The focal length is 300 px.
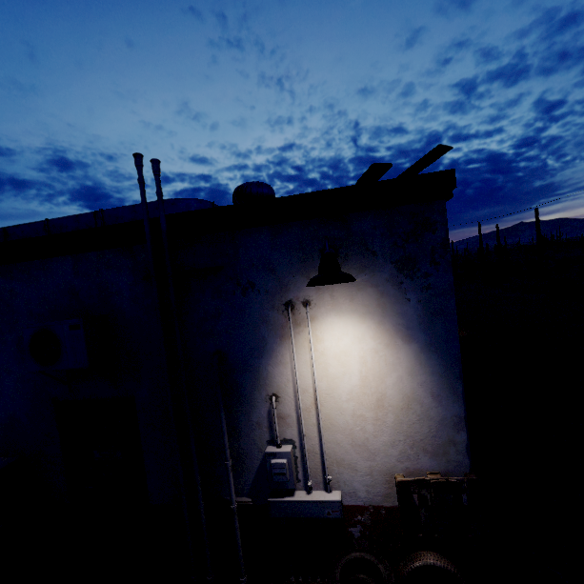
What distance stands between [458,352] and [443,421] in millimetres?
738

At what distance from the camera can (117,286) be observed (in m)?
3.68

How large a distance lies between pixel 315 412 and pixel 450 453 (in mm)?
1444

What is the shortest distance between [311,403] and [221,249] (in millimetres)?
1991

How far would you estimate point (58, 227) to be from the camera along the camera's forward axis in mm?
4908

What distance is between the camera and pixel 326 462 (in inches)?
132

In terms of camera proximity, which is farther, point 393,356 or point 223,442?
point 223,442

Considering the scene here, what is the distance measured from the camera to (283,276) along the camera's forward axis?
3.34 meters

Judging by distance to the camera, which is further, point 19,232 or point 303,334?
point 19,232

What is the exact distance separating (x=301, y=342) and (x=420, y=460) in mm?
1761

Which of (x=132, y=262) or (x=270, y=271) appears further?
(x=132, y=262)

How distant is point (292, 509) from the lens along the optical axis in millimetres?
3328

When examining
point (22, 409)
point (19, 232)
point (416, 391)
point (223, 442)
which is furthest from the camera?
point (19, 232)

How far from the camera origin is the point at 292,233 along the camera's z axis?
130 inches

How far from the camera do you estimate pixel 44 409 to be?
13.0 feet

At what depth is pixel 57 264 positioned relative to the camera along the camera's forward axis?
380cm

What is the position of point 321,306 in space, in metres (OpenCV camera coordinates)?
(0.32, 0.15, 3.30)

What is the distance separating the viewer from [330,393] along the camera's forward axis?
3338mm

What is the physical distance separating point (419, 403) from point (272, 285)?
1.99 metres

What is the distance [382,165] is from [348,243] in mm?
812

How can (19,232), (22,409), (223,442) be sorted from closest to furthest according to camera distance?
(223,442)
(22,409)
(19,232)

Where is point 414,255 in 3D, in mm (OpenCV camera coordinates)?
(1259, -371, 3109)

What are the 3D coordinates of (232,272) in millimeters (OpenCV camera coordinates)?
(-664, -215, 3436)
